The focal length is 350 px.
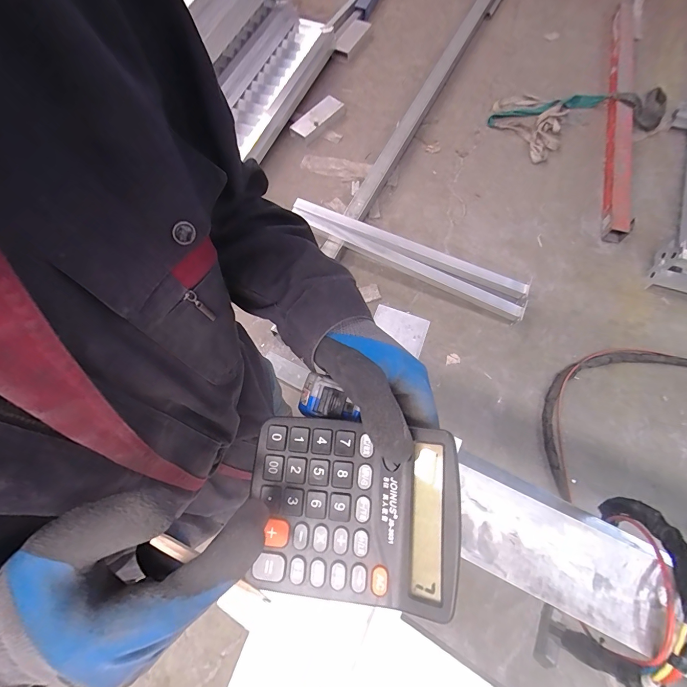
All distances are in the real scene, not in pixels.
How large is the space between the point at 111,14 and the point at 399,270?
136.9 cm

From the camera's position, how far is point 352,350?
0.873 ft

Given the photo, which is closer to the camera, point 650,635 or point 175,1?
point 175,1

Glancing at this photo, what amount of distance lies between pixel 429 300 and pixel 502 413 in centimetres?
55.1

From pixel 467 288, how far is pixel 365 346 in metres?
1.320

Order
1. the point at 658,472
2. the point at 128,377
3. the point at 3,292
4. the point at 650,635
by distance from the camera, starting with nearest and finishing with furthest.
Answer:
the point at 3,292
the point at 128,377
the point at 650,635
the point at 658,472

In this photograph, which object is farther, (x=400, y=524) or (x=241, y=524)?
(x=400, y=524)

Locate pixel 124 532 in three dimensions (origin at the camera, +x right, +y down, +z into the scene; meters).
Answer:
(-0.110, 0.095, 0.177)

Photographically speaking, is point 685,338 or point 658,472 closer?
point 658,472

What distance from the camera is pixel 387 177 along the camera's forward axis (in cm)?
178.4

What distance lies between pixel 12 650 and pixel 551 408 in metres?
1.514

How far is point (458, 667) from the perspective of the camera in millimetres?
567

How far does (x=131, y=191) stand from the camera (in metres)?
0.211

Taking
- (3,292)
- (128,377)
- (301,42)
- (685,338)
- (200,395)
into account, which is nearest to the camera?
(3,292)

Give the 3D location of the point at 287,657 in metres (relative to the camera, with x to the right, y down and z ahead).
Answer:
(-0.091, 0.509, 0.573)

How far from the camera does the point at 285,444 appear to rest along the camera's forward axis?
0.262 metres

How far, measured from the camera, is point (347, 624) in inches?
23.65

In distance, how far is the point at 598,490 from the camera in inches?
49.71

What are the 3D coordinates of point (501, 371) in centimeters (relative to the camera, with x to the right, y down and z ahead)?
(62.9, 11.1, 140.3)

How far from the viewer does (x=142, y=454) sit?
24.6 cm

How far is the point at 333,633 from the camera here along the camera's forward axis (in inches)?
23.41

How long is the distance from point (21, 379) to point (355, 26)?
2.716 metres

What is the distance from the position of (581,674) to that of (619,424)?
0.797 meters
